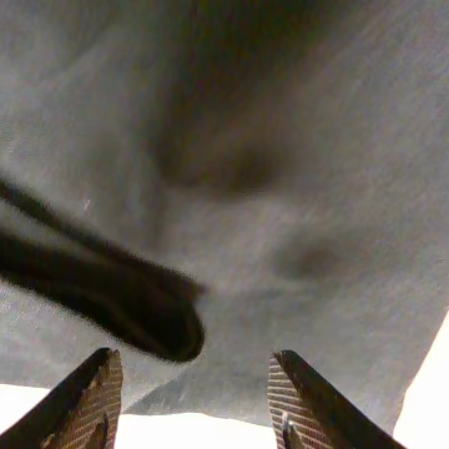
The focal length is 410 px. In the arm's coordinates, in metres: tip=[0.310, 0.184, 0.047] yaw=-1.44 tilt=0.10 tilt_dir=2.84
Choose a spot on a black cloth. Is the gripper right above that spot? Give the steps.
Black cloth: at (265, 145)
Going straight down, the gripper lands at: (200, 254)
Offset right in the picture: about 0.019 m
Offset up in the picture: about 0.039 m
Picture right, in the arm's axes = (cos(yaw), sin(yaw)) = (cos(-1.44), sin(-1.44)) = (0.130, -0.991)
Picture up, in the arm's axes = (-sin(yaw), cos(yaw)) = (0.991, 0.130)
Move = offset right * picture right + offset up * picture up = 0.019 * (0.130, -0.991) + 0.039 * (0.991, 0.130) = (0.041, -0.014) m
Target = tip + move = (0.310, 0.184) + (0.041, -0.014) = (0.351, 0.170) m
Distance to move = sqrt(0.041^2 + (-0.014)^2) = 0.043 m
Lined up (within 0.02 m)? 0.043 >= 0.02, so no
